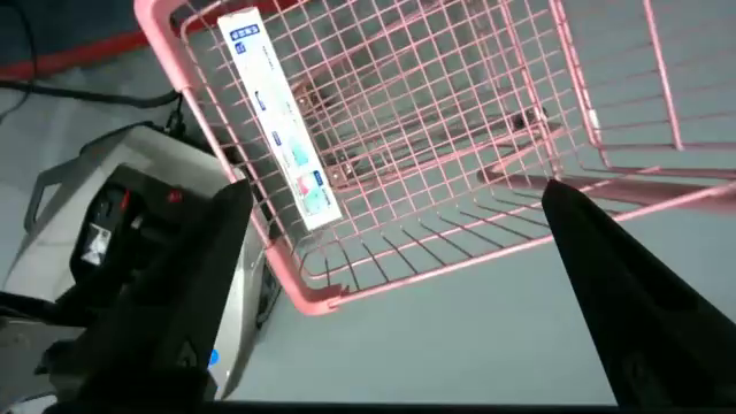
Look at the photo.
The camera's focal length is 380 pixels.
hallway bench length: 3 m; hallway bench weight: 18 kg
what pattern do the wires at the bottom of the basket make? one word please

grid

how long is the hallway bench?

the hallway bench is 3 m long.

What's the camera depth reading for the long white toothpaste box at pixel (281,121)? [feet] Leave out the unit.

1.3

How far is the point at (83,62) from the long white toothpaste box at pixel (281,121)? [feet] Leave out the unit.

3.1

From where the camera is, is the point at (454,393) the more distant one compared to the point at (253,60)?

yes

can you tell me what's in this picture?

a view from above of a pink wire shopping cart with a long white box in it, with black gripper fingers on both sides and a white and black machine at the left.

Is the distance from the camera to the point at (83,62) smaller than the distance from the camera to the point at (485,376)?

yes

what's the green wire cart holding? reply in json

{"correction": "the wire cart is pink, not green", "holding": "a long, thin box"}

